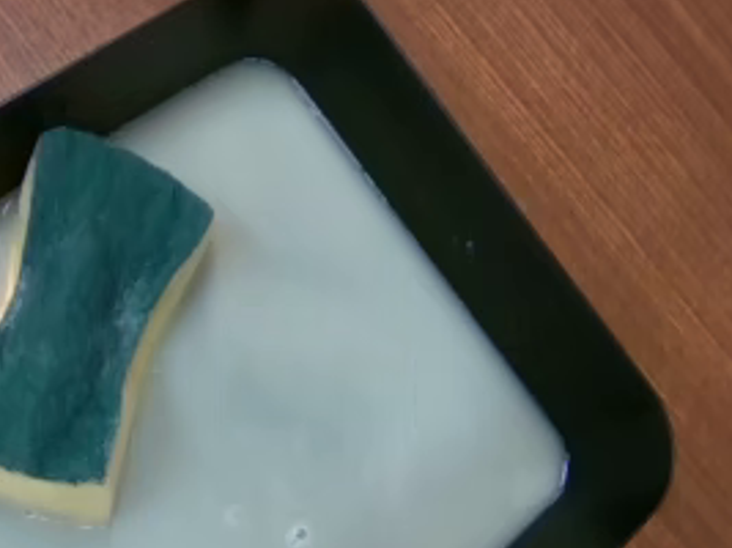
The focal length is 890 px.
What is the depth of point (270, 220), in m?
0.273
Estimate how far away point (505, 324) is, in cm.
27.5
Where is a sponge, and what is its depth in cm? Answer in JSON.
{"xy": [17, 428], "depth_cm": 21.1}
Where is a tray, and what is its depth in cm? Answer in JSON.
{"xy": [281, 17], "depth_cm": 26.8}
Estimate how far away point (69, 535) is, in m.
0.236
